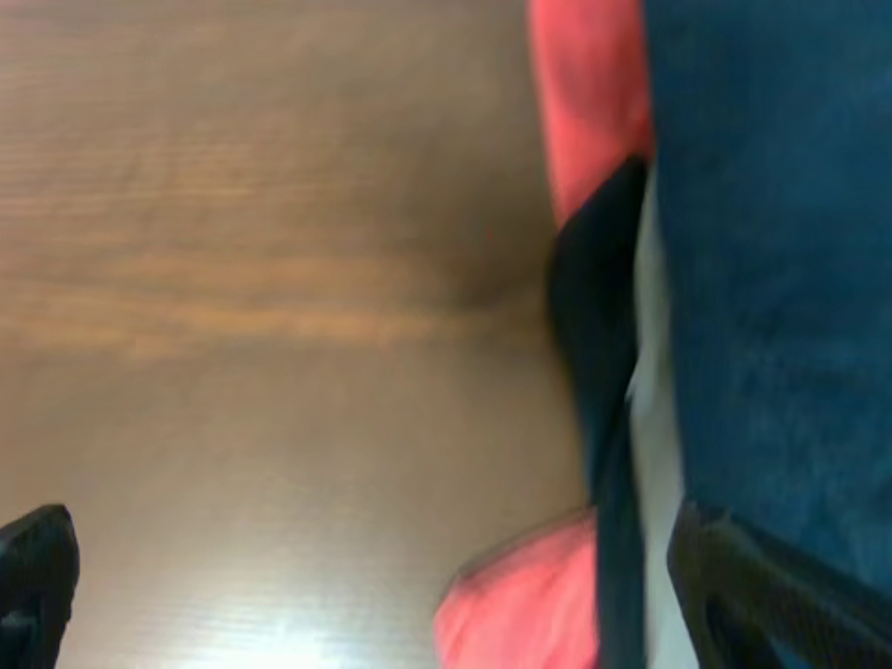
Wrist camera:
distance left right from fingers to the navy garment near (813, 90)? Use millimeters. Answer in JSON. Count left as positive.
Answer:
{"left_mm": -181}
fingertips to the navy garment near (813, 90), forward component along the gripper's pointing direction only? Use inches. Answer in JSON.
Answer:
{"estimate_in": 7.6}
